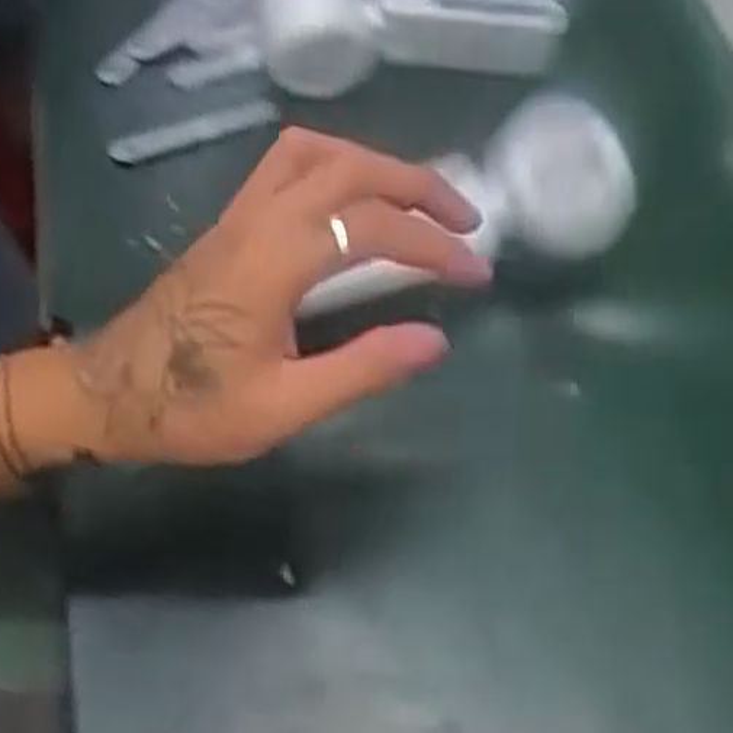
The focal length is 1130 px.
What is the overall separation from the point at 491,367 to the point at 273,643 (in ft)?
0.535

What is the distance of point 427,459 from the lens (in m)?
0.512

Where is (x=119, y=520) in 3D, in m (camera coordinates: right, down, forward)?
(-0.109, 0.068, 0.501)

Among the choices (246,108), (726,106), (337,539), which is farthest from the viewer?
(726,106)

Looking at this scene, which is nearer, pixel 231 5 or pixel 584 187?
pixel 584 187

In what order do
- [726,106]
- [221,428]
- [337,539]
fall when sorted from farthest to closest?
1. [726,106]
2. [337,539]
3. [221,428]

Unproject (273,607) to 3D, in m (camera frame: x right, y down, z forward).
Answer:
(-0.039, 0.101, 0.474)

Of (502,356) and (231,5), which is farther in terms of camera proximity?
(231,5)

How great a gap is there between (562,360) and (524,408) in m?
0.035

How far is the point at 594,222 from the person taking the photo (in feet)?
1.704

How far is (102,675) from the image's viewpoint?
450mm

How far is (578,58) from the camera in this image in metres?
0.677

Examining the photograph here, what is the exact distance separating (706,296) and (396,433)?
0.524 feet

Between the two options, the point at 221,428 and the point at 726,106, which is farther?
the point at 726,106

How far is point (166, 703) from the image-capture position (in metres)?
0.445

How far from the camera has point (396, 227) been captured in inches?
15.78

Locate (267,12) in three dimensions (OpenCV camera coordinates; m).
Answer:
(-0.056, -0.203, 0.664)

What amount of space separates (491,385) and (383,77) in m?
0.244

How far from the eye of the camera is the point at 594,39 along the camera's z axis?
0.661 m

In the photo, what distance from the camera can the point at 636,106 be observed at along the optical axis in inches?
28.65

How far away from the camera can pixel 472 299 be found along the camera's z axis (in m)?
0.537

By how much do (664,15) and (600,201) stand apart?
212 millimetres

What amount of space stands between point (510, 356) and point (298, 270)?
179mm
